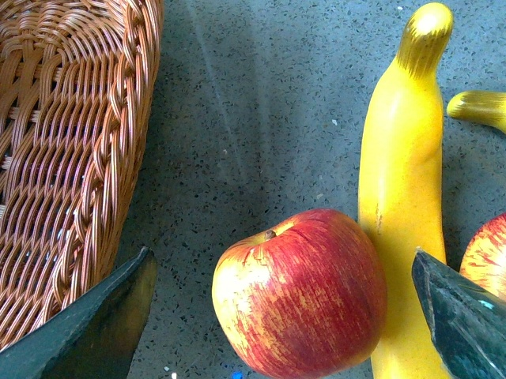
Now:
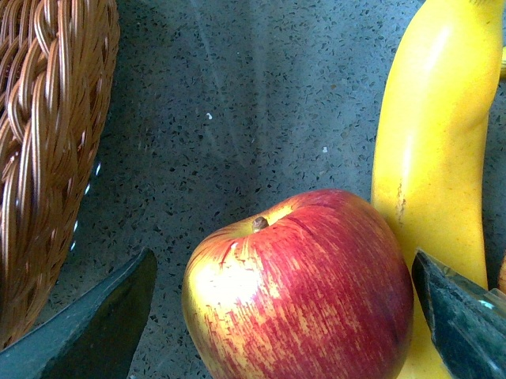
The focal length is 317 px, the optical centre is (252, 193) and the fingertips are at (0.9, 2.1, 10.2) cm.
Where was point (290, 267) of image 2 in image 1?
[292, 262]
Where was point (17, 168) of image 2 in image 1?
[101, 196]
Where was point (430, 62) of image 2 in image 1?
[390, 115]
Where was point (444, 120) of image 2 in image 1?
[405, 155]
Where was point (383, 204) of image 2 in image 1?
[366, 219]
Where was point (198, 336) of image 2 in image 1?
[227, 317]
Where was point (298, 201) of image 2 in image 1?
[298, 218]
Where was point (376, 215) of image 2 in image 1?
[355, 226]
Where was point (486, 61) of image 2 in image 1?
[430, 114]
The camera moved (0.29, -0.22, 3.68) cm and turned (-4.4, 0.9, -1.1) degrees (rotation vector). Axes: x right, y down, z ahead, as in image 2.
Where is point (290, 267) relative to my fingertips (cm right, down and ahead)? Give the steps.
Same point in image 1: (292, 262)
Lens distortion: small
With the camera's turn undone = (292, 262) rotated by (4.4, -0.9, 1.1) degrees = (285, 237)
Parallax in y = 237 − 267 = -30 px
Pixels from centre = 237 − 193 = 44 px
Depth = (focal length × move down − pixels from centre × move ahead) / parallax = (317 × (-0.22) − 44 × 3.68) / (-30) = (-69.74 − 161.92) / (-30) = -231.66 / (-30) = 7.7 cm
Right of the camera = (x − centre x) × depth / focal length = (290 − 252) × 7.7 / 317 = 0.9 cm
Down from the camera = (y − centre y) × depth / focal length = (267 − 193) × 7.7 / 317 = 1.8 cm
From the fingertips = (right, down, depth) − fingertips = (0.9, 1.8, 7.7) − (0.9, 2.1, 10.2) = (0.0, -0.3, -2.5) cm
Between the fingers? maybe
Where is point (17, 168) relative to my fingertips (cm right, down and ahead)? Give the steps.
Same point in image 1: (101, 196)
Lens distortion: small
With the camera's turn undone = (101, 196) rotated by (4.4, -0.9, 1.1) degrees = (95, 169)
Parallax in x = 95 − 17 = 78 px
Pixels from centre = 95 − 252 = -157 px
Depth = (focal length × move right − pixels from centre × move ahead) / parallax = (317 × 0.29 − (-157) × 3.68) / 78 = (91.93 − (-577.76)) / 78 = 669.69 / 78 = 8.6 cm
Right of the camera = (x − centre x) × depth / focal length = (17 − 252) × 8.6 / 317 = -6.4 cm
Down from the camera = (y − centre y) × depth / focal length = (168 − 193) × 8.6 / 317 = -0.7 cm
From the fingertips = (right, down, depth) − fingertips = (-6.4, -0.7, 8.6) − (0.9, 2.1, 10.2) = (-7.3, -2.8, -1.6) cm
Between the fingers? no
